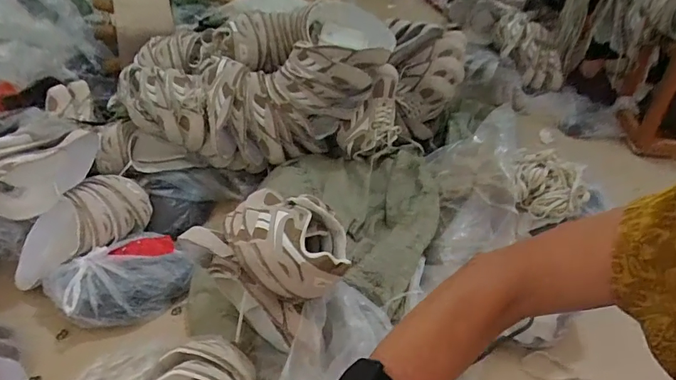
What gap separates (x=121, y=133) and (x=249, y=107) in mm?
318

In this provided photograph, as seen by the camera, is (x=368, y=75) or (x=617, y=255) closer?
(x=617, y=255)

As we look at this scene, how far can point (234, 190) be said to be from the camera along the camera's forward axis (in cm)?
121.4

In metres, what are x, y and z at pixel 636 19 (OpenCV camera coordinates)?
(0.932, -0.532, 1.354)

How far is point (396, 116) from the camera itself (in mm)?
1201

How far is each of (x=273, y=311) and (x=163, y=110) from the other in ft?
2.05

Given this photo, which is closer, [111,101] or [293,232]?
[293,232]

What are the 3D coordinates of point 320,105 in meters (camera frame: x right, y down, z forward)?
(-0.043, -0.209, 1.072)

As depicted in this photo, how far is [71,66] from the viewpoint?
140.6cm

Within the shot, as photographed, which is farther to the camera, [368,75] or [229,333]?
[368,75]

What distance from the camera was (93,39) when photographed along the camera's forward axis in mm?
1424

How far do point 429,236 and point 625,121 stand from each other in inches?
45.80

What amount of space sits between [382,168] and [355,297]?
388 mm

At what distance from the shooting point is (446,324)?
0.30 m

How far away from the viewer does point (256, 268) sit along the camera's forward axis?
0.69m

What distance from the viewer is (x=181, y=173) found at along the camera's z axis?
1.10 meters

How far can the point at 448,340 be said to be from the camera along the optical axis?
301mm

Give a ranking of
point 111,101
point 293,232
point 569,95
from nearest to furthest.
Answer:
point 293,232 < point 111,101 < point 569,95

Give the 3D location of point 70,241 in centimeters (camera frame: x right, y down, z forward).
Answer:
(-59.3, 11.5, 96.0)

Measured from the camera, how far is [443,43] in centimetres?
136.6

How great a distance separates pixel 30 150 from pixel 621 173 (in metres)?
1.54

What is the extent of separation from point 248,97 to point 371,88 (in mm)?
308

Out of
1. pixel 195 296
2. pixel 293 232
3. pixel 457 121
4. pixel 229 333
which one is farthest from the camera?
pixel 457 121
